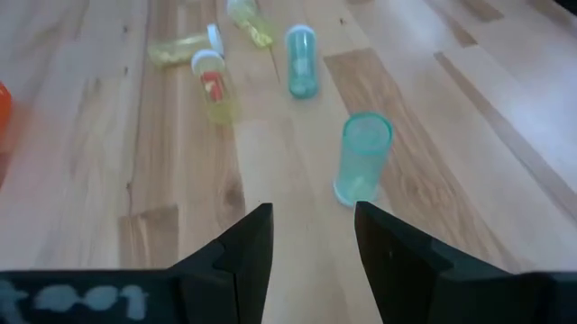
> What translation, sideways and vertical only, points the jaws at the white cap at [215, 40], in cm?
7.7 to the left, 7.2 up
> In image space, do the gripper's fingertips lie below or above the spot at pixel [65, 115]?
below
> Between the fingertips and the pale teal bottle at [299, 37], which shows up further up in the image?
the pale teal bottle at [299, 37]
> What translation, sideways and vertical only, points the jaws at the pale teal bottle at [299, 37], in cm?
0.3 to the left, 7.3 up
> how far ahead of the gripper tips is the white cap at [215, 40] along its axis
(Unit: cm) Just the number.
17.9
